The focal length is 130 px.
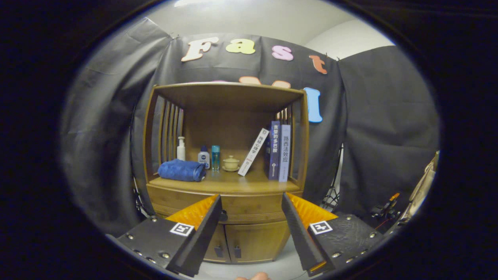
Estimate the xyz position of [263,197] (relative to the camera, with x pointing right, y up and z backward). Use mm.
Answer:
(44, -200, -357)

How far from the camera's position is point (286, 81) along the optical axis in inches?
31.58

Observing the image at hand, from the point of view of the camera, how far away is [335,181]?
0.982 metres

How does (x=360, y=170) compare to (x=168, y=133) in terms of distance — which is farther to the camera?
(x=360, y=170)

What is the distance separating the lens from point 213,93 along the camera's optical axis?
17.99 inches

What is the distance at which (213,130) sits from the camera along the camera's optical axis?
2.298ft

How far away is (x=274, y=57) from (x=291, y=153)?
2.791 feet

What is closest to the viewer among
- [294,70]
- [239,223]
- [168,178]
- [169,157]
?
[239,223]

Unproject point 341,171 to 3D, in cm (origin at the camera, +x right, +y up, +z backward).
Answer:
(84.0, -32.0, -93.0)

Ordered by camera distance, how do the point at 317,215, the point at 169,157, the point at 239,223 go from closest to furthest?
the point at 317,215
the point at 239,223
the point at 169,157

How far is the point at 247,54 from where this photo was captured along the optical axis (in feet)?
2.549

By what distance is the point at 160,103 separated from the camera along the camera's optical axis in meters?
0.693

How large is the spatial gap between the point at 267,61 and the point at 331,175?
1.164 m

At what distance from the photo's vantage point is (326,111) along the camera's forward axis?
34.03 inches

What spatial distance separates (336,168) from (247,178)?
92.8 centimetres

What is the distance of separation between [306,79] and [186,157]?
104.5 centimetres

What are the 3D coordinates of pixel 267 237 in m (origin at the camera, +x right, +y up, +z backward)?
(0.065, -0.432, -0.358)

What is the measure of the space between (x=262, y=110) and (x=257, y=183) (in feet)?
1.460

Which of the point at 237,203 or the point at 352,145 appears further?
the point at 352,145

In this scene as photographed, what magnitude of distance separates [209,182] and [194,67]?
881 millimetres

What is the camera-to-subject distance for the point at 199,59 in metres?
0.741

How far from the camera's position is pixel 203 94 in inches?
17.99

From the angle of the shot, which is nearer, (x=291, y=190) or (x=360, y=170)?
(x=291, y=190)
